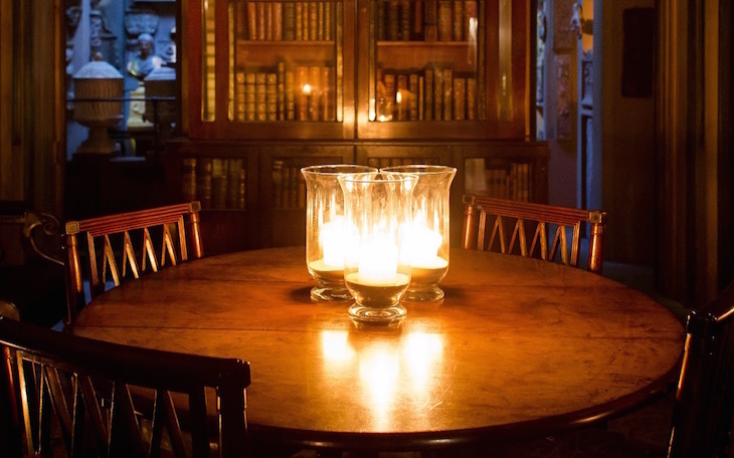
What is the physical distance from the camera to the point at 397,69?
14.0 feet

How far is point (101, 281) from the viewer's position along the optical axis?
210cm

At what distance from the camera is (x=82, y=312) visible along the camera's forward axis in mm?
1631

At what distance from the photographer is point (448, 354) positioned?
1371mm

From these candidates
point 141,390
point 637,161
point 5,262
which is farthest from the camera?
point 637,161

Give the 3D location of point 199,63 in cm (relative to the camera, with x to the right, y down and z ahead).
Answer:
(-77, -76, 414)

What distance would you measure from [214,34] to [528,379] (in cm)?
324

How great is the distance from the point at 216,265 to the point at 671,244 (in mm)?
3166

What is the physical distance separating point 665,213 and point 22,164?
3257 millimetres

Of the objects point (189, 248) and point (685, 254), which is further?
point (685, 254)

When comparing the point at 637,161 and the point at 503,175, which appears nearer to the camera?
the point at 503,175

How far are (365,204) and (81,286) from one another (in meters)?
0.81

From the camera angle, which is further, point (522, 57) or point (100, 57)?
point (100, 57)

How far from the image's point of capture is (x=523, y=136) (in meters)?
4.18

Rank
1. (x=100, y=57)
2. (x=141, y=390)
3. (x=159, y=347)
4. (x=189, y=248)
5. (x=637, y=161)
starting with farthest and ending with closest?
(x=100, y=57) → (x=637, y=161) → (x=189, y=248) → (x=159, y=347) → (x=141, y=390)

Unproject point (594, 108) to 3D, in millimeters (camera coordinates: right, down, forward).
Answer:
(1525, -804, 6035)

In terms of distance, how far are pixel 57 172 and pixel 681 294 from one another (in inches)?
132

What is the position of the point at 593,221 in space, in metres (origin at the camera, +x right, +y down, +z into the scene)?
(0.54, -0.02, 2.15)

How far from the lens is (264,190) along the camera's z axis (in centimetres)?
416

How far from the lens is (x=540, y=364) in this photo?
132 cm

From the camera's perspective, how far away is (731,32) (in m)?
4.01

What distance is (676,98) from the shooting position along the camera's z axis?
179 inches

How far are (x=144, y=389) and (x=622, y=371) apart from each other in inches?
26.3
